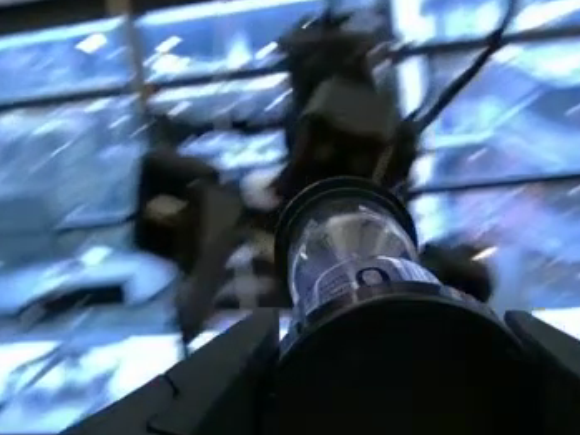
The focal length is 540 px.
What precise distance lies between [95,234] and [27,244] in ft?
1.37

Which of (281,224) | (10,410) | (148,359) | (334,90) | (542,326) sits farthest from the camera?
(148,359)

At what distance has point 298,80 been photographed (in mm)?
322

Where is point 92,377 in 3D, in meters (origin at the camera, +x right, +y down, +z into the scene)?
(-1.209, 0.990, 3.384)

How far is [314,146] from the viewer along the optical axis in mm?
275

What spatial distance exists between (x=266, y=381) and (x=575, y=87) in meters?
3.59

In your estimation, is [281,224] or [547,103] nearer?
[281,224]

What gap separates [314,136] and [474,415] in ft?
0.65

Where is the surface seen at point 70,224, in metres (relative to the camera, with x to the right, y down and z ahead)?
(-1.497, 0.055, 3.838)

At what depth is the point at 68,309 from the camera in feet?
6.88

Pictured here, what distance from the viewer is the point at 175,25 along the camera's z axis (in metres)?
3.47

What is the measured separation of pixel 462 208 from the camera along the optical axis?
334.6cm

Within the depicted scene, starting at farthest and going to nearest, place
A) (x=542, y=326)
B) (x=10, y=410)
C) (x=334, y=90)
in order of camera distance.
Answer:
1. (x=10, y=410)
2. (x=334, y=90)
3. (x=542, y=326)

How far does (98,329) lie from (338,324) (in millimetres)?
3903

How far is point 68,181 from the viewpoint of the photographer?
3809 millimetres

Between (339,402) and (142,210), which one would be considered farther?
(142,210)

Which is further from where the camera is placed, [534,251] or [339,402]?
[534,251]

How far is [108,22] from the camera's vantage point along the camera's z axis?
3538 millimetres

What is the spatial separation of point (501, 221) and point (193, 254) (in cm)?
334.3

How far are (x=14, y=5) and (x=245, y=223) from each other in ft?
12.93

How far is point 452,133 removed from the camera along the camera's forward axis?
332.9 cm

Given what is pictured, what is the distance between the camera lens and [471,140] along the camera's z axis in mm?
3308

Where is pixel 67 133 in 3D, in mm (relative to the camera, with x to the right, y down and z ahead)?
(-1474, -557, 3749)
